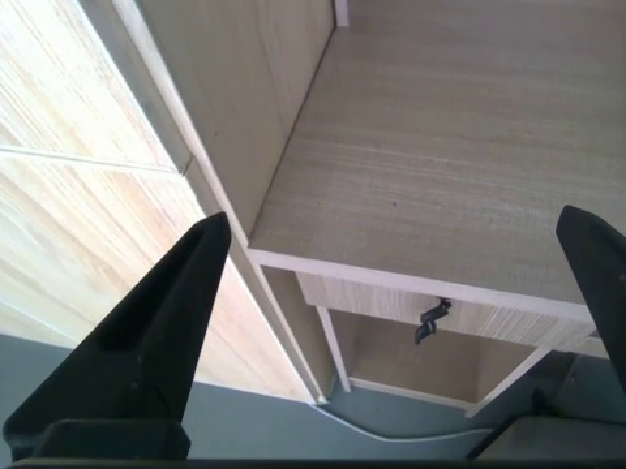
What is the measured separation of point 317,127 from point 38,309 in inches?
18.26

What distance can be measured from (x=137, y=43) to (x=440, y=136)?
0.268 metres

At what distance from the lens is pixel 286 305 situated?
47.4cm

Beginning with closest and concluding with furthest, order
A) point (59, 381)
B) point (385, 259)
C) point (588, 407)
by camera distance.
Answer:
point (59, 381), point (385, 259), point (588, 407)

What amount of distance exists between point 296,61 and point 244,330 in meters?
0.294

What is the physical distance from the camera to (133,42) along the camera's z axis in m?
0.203

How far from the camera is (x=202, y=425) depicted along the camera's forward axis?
904 mm

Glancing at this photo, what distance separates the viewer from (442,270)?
321 millimetres

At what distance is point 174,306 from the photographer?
0.310ft

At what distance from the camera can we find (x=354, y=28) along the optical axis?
480mm

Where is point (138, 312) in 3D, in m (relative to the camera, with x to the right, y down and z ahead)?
(-0.036, 0.016, 0.093)

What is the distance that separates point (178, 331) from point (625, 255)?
0.104 metres

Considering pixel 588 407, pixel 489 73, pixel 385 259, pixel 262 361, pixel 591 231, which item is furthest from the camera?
pixel 588 407

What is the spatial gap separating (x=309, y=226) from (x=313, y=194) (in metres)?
0.031

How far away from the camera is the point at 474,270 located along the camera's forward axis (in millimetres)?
317

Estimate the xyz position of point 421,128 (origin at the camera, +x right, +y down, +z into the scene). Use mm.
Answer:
(102, -99, 392)

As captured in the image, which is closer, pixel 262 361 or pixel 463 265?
pixel 463 265

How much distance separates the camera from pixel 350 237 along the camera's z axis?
0.344m

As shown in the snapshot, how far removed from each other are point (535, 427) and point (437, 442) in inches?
7.80

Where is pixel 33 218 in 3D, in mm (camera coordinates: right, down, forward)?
(-218, -13, 354)

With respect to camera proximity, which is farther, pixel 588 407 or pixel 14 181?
pixel 588 407

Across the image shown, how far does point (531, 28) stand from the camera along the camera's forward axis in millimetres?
448

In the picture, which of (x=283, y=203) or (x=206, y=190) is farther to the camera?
(x=283, y=203)
